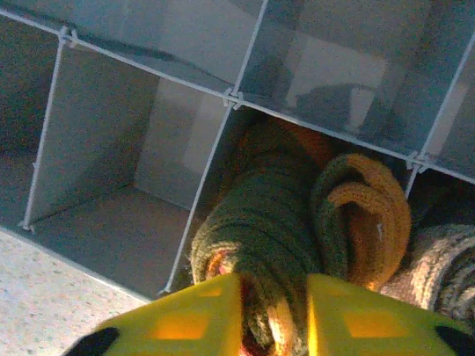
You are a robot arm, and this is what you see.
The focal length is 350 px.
<question>Given the gripper's current pointing direction, how far ahead of the fingertips is the rolled olive green sock @ (266, 240)? Use inches.</question>
<answer>0.2 in</answer>
<question>the move, not forward, that aims the claw at the rolled olive green sock @ (266, 240)? Use inches.</question>
<answer>left by 0.1 in; up by 0.5 in</answer>
